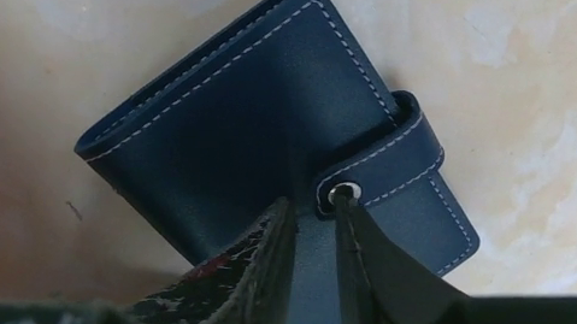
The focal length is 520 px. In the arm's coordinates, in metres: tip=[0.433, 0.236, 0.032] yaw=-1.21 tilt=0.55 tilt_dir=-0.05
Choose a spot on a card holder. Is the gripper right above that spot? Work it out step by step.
Card holder: at (270, 122)
Spot straight below the gripper: (309, 199)
Gap right in the image ≈ -0.011 m
Gap up in the image ≈ 0.024 m
Image right, in the arm's axes = (cos(yaw), sin(yaw)) = (cos(-1.21), sin(-1.21)) = (0.353, -0.936)
Image up, in the arm's axes = (-sin(yaw), cos(yaw)) = (0.936, 0.353)
Move = gap right * image right + gap up * image up = -0.011 * (0.353, -0.936) + 0.024 * (0.936, 0.353) = (0.019, 0.019) m
Goal = tip + move = (0.433, 0.236) + (0.019, 0.019) = (0.452, 0.255) m
Distance to move = sqrt(0.019^2 + 0.019^2) = 0.027 m
Lined up (within 0.02 m)? 0.027 >= 0.02, so no
